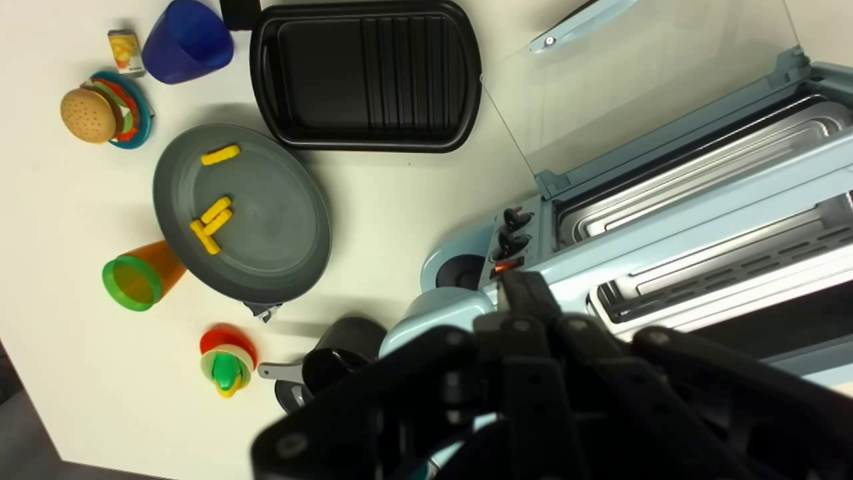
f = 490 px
Operator: From where this photo was taken, how far away is the frying pan at [274, 239] (millimeters)? Roughly is fine.
Robot: approximately 662 mm
Operator: The frying pan at [274, 239] width (millimeters)? Roughly is fine.
Robot: approximately 250 mm
